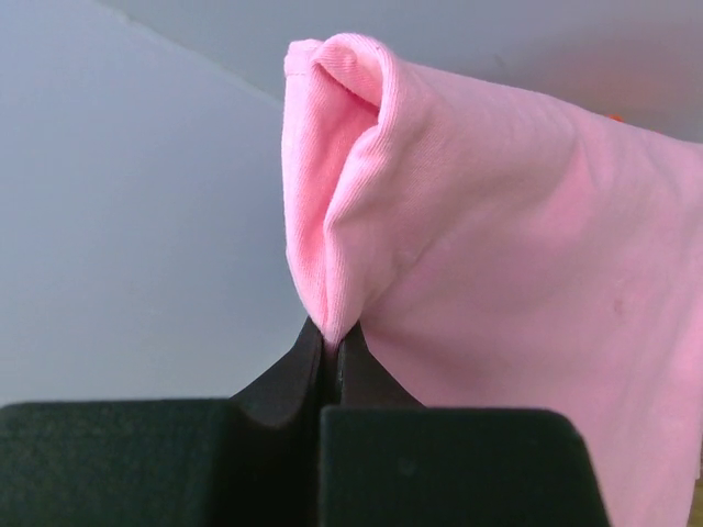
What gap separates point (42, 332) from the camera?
0.31 meters

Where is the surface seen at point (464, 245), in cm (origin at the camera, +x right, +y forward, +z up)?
(4.4, 17.1, 0.9)

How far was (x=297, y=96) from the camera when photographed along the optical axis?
113mm

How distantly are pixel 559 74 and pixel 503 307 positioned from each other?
14.5 cm

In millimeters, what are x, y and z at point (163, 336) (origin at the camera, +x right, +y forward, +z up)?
(-162, 363, -57)

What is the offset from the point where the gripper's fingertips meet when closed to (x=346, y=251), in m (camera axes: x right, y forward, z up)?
(0.004, -0.032, 0.023)

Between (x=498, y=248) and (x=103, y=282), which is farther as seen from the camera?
(x=103, y=282)

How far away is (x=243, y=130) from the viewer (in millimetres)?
374

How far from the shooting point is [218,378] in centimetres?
40.0

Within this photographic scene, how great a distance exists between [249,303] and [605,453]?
0.994 ft

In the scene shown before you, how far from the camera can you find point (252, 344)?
415mm

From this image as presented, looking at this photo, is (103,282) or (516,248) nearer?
(516,248)

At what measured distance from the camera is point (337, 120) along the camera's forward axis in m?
0.12

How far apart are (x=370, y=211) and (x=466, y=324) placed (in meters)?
0.08

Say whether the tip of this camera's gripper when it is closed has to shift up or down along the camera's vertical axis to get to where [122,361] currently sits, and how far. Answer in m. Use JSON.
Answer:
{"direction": "down", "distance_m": 0.057}

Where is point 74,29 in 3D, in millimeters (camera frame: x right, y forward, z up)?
(-192, 291, 164)

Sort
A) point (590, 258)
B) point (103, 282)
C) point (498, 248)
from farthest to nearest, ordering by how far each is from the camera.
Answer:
1. point (103, 282)
2. point (590, 258)
3. point (498, 248)

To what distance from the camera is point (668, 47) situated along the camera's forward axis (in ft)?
0.66

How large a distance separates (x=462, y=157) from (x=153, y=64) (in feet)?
0.94

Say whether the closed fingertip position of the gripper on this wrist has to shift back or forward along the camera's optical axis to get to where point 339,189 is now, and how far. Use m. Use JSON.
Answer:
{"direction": "back", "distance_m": 0.035}

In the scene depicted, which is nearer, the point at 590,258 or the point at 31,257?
the point at 590,258

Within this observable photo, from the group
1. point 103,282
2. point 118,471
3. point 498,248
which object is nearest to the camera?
point 118,471

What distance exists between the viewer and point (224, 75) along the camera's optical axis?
0.35 meters

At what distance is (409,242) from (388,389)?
7.9cm

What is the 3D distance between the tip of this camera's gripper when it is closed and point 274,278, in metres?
0.28

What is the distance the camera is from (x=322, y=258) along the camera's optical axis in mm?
118

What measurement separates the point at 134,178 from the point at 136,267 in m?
0.07
